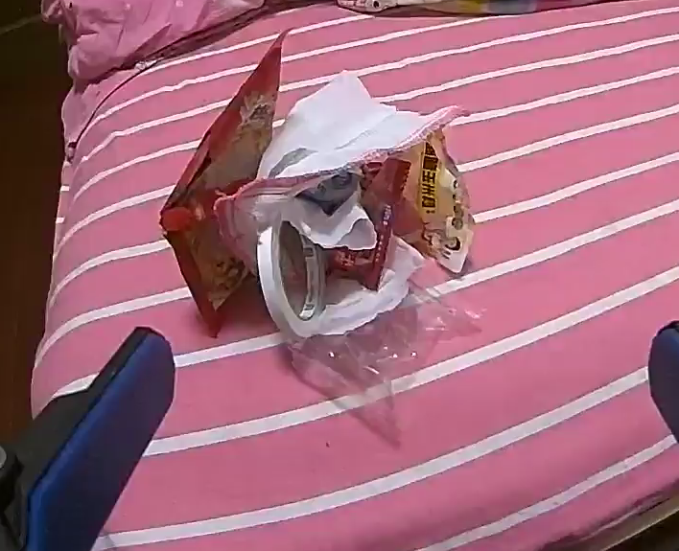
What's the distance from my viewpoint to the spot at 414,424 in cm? 42.3 centimeters
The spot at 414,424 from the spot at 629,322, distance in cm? 18.8 centimeters
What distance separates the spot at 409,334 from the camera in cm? 45.6 centimeters
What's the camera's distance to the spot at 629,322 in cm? 43.2 centimeters
